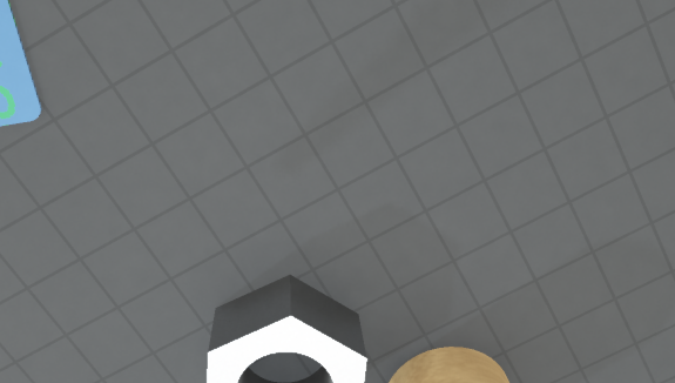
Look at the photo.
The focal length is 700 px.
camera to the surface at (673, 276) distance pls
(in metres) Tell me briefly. The surface at (673, 276) appears at a camera distance of 0.194 metres.
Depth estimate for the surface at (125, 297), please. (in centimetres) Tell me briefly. The estimated depth of the surface at (125, 297) from the camera is 18.5 centimetres.
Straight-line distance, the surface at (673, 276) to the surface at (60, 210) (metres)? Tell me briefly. The estimated distance from the surface at (60, 210) to the surface at (673, 276) is 0.163 metres.
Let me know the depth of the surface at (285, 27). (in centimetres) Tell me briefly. Seen from the camera, the surface at (285, 27) lies at a depth of 16.1 centimetres.
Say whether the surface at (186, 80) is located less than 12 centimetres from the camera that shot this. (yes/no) No
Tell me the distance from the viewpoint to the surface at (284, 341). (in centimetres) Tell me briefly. The depth of the surface at (284, 341) is 16.9 centimetres.
